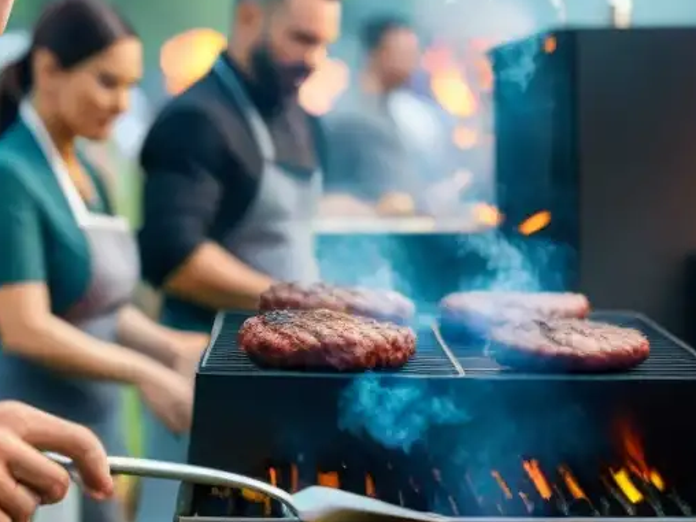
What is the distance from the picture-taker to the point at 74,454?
1.71m

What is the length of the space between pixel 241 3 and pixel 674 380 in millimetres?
2749

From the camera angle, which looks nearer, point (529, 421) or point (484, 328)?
point (529, 421)

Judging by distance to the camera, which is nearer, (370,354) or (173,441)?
(370,354)

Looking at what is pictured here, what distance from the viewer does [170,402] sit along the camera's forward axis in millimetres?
3955

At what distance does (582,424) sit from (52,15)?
2.64 m

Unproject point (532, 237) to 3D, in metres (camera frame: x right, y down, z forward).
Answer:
(0.54, -0.07, 4.57)

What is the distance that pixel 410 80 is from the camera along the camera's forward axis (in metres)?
7.97

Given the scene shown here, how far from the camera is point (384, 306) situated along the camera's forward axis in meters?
2.90

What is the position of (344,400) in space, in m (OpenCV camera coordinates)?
(-0.01, 0.21, 2.31)

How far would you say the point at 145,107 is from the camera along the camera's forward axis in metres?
12.7

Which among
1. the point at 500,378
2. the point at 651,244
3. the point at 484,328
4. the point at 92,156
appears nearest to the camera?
the point at 500,378

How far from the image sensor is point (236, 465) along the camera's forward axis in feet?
7.63

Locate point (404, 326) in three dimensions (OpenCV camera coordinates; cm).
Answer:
(10, 11, 267)

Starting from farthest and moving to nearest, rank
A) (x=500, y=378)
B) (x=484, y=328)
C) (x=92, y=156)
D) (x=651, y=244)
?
(x=92, y=156) → (x=651, y=244) → (x=484, y=328) → (x=500, y=378)

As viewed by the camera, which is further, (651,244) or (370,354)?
(651,244)

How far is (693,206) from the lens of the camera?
4105mm

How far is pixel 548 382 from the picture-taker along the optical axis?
2269mm

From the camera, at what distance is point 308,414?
2.32 metres

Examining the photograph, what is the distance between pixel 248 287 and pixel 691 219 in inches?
48.0

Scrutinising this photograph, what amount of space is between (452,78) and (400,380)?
290 inches

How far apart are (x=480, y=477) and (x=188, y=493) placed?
17.5 inches

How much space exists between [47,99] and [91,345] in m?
0.72
